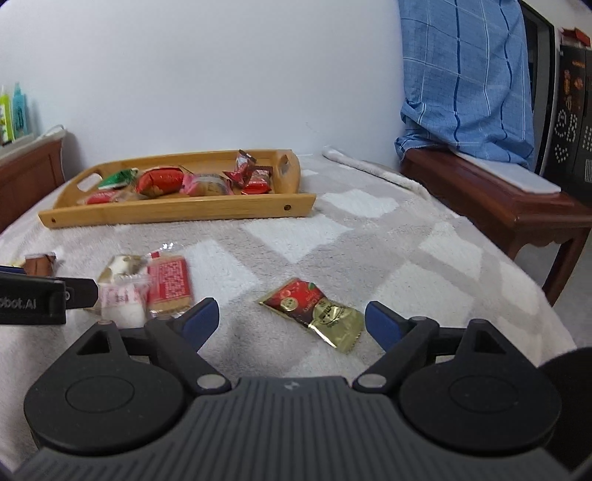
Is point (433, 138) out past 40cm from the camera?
Yes
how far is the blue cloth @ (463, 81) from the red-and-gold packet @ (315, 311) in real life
About 72.7cm
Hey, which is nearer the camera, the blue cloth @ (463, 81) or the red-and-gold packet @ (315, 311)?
The red-and-gold packet
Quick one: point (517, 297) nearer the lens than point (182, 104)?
Yes
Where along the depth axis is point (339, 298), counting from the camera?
About 21.3cm
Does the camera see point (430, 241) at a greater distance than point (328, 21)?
No
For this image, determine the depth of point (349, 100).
About 65.4cm
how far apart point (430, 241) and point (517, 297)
About 12.6cm
